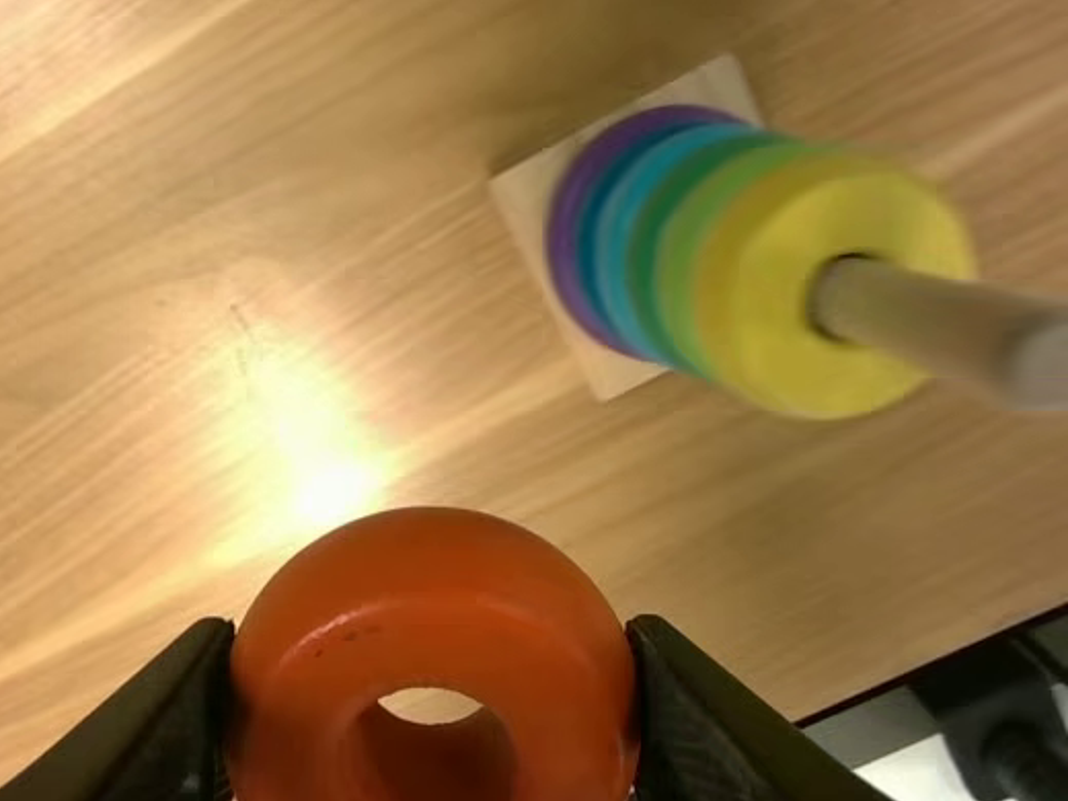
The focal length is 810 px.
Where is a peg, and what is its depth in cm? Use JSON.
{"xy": [935, 321], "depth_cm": 11.3}
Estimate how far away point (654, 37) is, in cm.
26.1
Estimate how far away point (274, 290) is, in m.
0.284
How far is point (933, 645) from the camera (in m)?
0.323
